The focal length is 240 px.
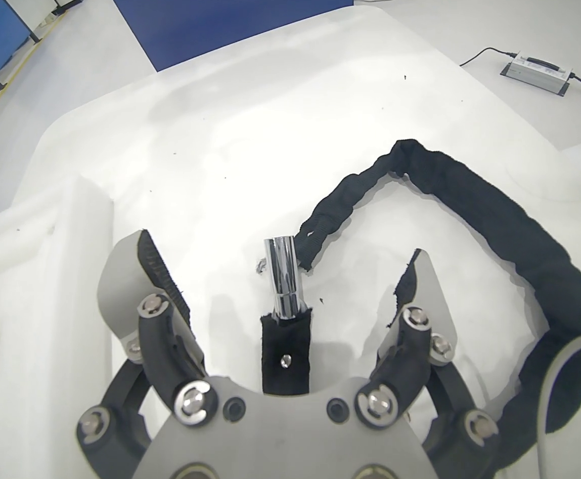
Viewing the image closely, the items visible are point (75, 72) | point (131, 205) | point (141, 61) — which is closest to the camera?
point (131, 205)

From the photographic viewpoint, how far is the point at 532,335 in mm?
134

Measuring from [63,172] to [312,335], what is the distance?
39.5 centimetres

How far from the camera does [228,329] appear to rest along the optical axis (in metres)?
0.172

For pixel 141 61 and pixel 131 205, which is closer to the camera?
pixel 131 205

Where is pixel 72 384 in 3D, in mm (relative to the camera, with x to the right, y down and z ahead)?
(-140, 93, 143)

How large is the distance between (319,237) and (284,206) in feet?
0.187

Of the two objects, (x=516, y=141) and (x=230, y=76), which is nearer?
(x=516, y=141)

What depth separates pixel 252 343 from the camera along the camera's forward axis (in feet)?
0.537

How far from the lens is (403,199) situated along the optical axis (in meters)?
0.193

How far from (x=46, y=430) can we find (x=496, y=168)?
1.187ft

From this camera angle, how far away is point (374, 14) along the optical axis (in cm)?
34.7

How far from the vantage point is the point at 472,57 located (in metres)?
1.209

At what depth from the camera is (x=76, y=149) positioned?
1.104ft

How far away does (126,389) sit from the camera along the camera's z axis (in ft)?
0.246

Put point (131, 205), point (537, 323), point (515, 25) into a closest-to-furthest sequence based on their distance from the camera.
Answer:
1. point (537, 323)
2. point (131, 205)
3. point (515, 25)

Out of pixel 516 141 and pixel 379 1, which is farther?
pixel 379 1

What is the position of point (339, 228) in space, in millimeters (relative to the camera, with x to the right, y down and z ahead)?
(39, -9, 192)

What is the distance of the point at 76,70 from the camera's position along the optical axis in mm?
2150

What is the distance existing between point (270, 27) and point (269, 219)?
42.7 centimetres

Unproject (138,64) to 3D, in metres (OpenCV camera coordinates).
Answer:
(-1.246, -1.431, 1.879)

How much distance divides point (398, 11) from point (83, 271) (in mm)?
2287

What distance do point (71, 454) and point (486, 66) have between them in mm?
1831
